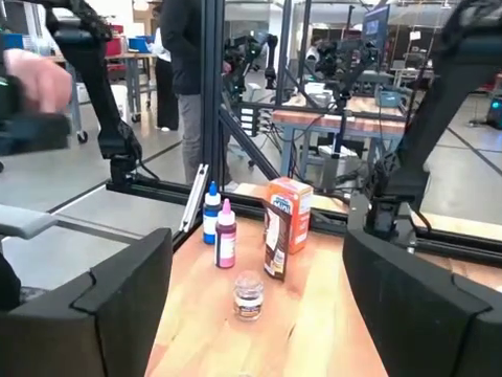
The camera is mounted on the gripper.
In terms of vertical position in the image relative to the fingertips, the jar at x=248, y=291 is further down.
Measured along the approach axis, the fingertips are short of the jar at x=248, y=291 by 276 mm.
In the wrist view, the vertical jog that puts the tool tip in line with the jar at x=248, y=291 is 232 mm down.
